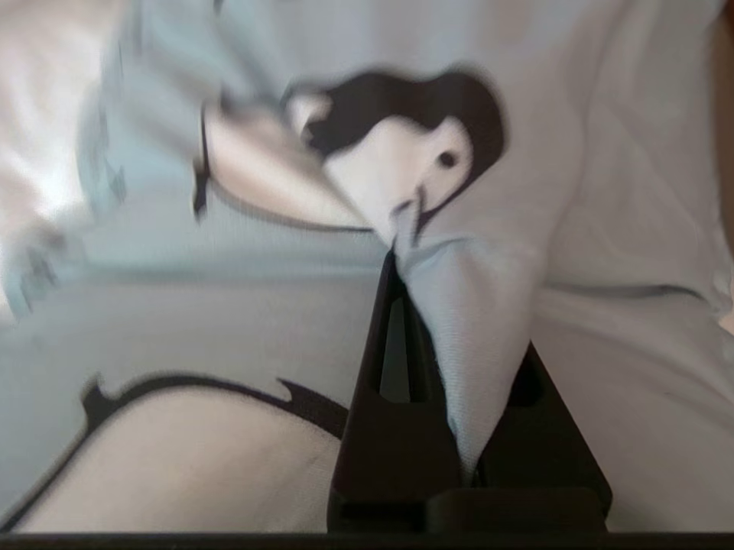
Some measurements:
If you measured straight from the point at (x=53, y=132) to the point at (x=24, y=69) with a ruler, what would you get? I'd say 67 mm.
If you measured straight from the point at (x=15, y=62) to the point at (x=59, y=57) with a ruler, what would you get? I'd say 34 mm.
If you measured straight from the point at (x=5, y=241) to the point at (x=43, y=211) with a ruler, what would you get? I'd say 35 mm.
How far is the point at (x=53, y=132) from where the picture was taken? Somewhere near 437 mm.
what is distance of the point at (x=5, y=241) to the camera The depth is 403 mm.
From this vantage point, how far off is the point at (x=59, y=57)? The depth is 457 mm.
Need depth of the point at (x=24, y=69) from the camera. It's roughly 449 mm from the lens.
